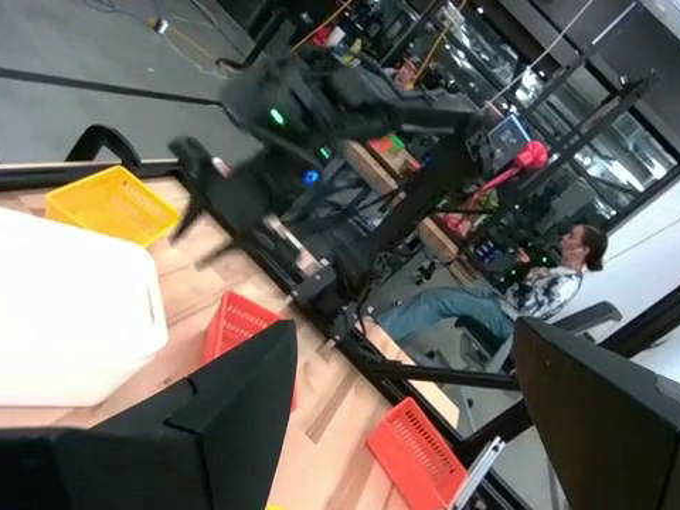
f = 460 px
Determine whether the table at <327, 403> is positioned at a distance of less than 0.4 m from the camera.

No

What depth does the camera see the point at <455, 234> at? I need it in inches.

90.4

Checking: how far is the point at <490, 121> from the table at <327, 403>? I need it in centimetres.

47.3

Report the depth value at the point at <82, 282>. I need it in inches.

15.9

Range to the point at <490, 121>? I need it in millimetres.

608

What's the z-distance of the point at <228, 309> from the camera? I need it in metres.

0.623

